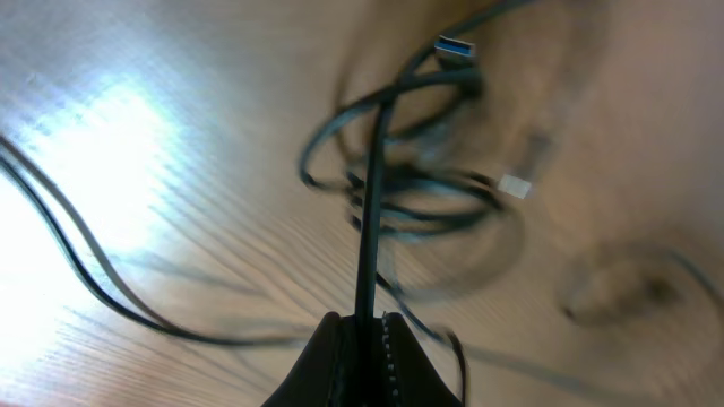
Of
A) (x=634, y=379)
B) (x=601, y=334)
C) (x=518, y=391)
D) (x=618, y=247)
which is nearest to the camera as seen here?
(x=618, y=247)

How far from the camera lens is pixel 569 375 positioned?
0.441 meters

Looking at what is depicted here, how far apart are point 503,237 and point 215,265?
0.662ft

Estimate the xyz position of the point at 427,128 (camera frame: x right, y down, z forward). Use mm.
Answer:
(35, -42, 206)

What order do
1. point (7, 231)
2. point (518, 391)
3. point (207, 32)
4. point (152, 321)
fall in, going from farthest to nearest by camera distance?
1. point (518, 391)
2. point (152, 321)
3. point (7, 231)
4. point (207, 32)

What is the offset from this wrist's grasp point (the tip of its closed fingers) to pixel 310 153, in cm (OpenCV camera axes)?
(-2.8, -6.1, 10.3)

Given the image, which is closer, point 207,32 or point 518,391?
point 207,32

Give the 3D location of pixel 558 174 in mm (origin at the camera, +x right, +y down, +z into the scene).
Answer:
(132, -20, 250)

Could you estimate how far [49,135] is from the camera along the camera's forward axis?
6.42 inches

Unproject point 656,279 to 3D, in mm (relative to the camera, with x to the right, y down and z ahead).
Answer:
(291, 76, 362)

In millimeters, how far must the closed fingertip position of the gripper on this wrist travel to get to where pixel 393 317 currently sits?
12

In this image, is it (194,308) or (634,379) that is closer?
(194,308)

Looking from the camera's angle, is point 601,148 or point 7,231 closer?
point 7,231

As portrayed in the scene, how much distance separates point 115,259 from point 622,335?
0.496 meters

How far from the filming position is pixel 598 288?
0.346 metres

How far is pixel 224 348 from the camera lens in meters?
0.271

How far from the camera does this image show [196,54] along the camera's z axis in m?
0.159

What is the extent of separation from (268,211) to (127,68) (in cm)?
9.7

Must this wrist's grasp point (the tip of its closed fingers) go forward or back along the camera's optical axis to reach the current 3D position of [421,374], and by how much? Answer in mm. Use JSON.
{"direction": "back", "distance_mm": 31}

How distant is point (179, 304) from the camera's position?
237 millimetres

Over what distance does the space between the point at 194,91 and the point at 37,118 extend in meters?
0.067

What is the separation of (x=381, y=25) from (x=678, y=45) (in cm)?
18.3

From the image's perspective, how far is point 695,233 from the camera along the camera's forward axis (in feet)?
1.086

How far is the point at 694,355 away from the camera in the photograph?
1.639ft

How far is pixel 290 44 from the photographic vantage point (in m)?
0.166

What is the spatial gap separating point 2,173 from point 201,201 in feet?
0.280

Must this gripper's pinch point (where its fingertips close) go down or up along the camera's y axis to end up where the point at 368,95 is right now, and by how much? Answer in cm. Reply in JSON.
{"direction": "up", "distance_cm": 8.9}
